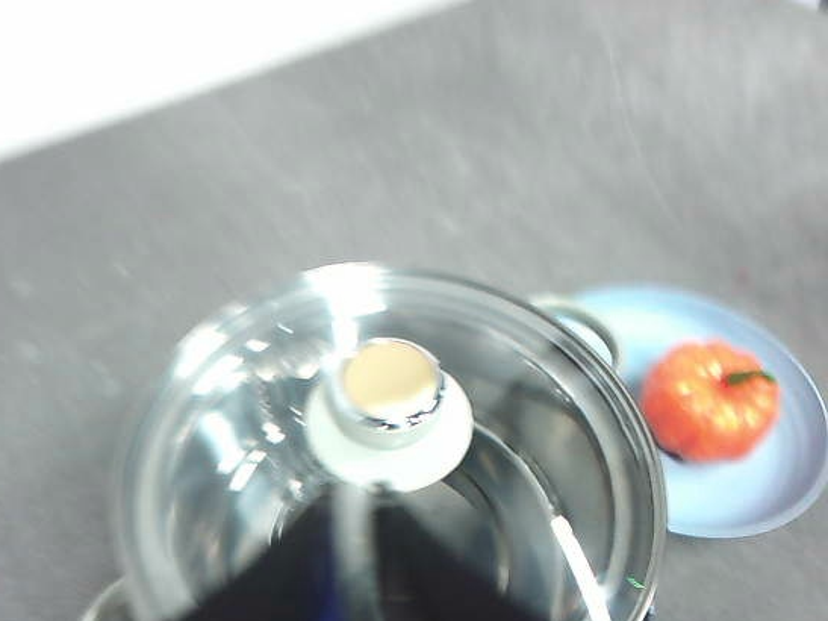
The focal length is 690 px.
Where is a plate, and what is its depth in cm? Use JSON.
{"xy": [753, 496], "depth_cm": 42.8}
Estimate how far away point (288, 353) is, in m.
0.367
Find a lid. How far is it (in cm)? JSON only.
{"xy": [544, 491], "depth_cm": 35.0}
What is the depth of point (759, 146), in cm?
66.9
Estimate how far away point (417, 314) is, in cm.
37.4
